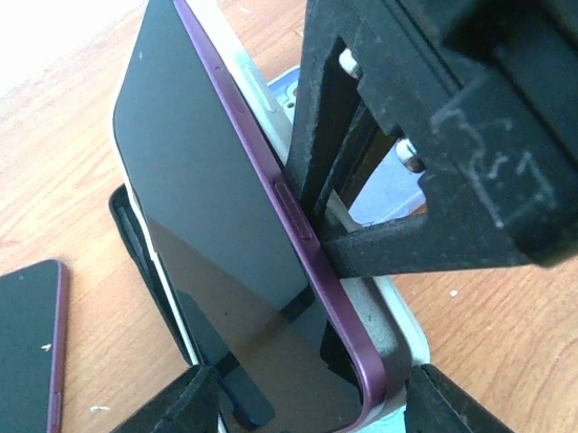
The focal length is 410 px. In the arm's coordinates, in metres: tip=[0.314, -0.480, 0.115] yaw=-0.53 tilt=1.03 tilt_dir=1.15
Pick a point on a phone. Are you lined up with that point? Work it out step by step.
Phone: pixel (263, 311)
Going straight down, the gripper lands at: (315, 395)
Error right in the picture ~ -0.015 m
Error up in the picture ~ 0.023 m
Picture right, in the arm's axes = (cos(yaw), sin(yaw)) = (cos(-0.53), sin(-0.53)) = (0.863, -0.506)
Picture up, in the arm's axes = (-sin(yaw), cos(yaw)) = (0.506, 0.863)
Move = error right * picture right + error up * picture up = -0.015 * (0.863, -0.506) + 0.023 * (0.506, 0.863) = (-0.001, 0.027) m
Goal = tip + move = (0.314, -0.480) + (-0.001, 0.027) = (0.313, -0.453) m
Length of the move = sqrt((-0.001)**2 + 0.027**2) = 0.027 m
Lined up (within 0.02 m)? 0.027 >= 0.02, so no
